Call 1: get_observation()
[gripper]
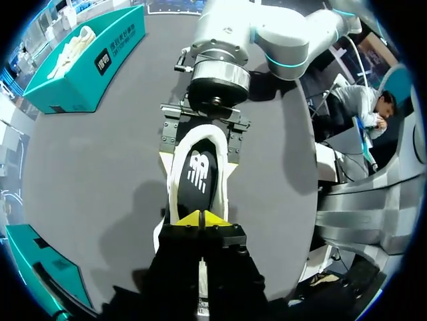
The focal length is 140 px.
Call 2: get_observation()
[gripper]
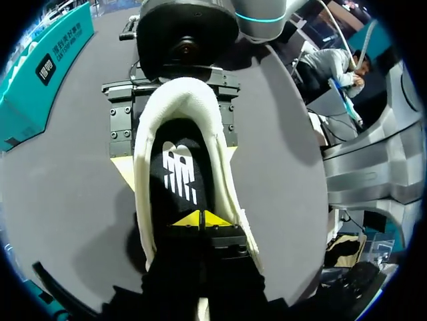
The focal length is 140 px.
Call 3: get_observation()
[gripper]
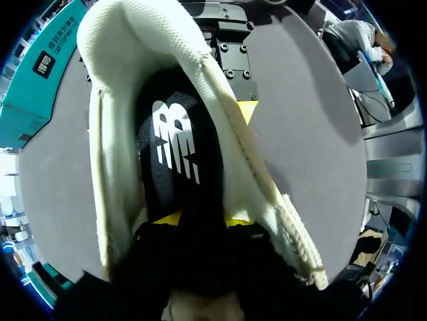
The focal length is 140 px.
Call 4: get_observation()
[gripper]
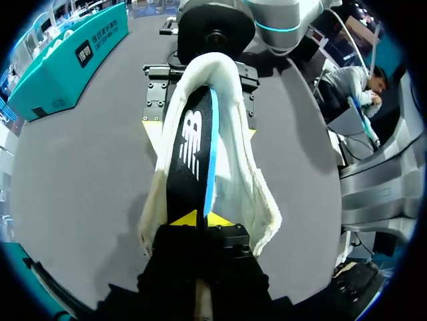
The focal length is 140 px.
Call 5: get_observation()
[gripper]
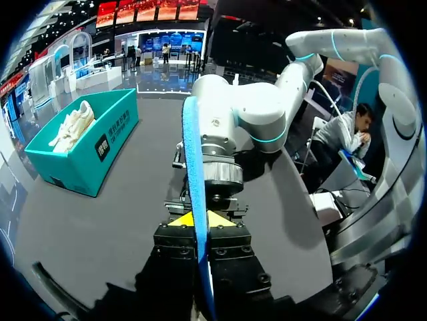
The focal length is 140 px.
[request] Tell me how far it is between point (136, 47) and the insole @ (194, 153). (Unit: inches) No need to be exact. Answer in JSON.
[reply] {"estimate_in": 261}
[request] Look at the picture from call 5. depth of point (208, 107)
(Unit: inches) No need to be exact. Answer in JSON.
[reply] {"estimate_in": 10}
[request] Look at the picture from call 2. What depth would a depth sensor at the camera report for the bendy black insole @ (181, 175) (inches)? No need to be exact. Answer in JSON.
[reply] {"estimate_in": 5}
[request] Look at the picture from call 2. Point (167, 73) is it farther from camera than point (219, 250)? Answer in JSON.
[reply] {"estimate": true}
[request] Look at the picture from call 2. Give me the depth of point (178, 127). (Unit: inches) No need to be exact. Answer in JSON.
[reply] {"estimate_in": 5}
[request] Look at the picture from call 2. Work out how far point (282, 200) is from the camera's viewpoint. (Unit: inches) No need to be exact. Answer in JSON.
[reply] {"estimate_in": 8}
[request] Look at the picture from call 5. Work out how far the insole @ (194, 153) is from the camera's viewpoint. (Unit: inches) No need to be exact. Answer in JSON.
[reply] {"estimate_in": 3}
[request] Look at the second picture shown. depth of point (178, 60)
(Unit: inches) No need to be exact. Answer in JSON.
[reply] {"estimate_in": 4}
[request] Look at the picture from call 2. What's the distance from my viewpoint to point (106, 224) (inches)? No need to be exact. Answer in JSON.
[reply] {"estimate_in": 5}
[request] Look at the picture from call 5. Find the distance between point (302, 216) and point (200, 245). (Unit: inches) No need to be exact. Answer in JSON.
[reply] {"estimate_in": 14}
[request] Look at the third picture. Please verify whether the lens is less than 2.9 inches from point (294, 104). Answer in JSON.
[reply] {"estimate": false}
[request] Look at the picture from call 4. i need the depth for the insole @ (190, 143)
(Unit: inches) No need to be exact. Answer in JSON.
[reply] {"estimate_in": 5}
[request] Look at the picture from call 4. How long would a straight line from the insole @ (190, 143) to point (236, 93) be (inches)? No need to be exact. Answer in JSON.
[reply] {"estimate_in": 2}
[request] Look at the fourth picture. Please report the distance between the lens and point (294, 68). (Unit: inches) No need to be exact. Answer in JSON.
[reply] {"estimate_in": 14}
